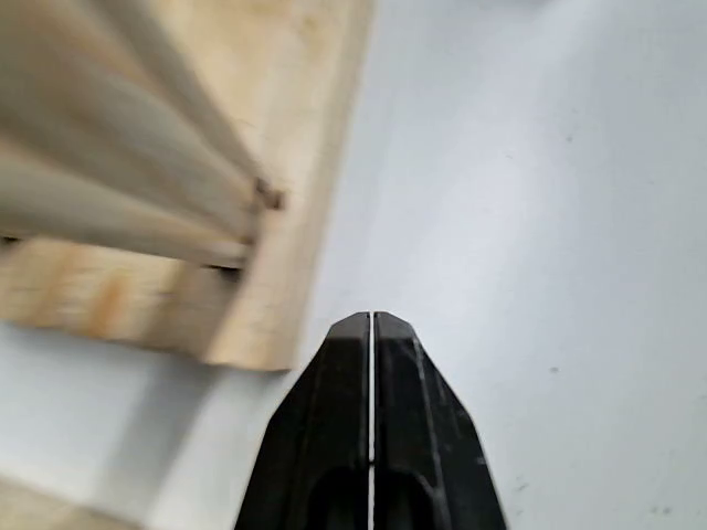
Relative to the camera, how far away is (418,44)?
0.159m

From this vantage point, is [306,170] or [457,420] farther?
[306,170]

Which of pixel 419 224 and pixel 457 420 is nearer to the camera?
pixel 457 420

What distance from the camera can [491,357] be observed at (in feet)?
0.426

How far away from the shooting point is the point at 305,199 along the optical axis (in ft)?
0.433

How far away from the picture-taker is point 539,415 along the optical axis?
12.5 cm

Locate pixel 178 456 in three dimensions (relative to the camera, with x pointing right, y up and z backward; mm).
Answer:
(-72, -66, -132)

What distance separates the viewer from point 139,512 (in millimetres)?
130

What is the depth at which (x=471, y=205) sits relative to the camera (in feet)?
0.464

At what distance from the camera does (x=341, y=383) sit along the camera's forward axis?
2.59 inches

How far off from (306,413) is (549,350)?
0.346 feet

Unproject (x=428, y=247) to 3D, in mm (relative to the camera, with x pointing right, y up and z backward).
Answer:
(28, 18, -140)

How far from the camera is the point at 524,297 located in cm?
13.3

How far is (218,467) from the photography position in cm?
13.0

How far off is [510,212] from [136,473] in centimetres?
18.4

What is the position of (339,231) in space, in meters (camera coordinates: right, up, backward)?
(-0.010, 0.025, -0.145)

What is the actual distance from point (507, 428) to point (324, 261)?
97mm

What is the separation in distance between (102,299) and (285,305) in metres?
0.079

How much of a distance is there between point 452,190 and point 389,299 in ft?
0.180

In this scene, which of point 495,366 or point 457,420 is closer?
point 457,420
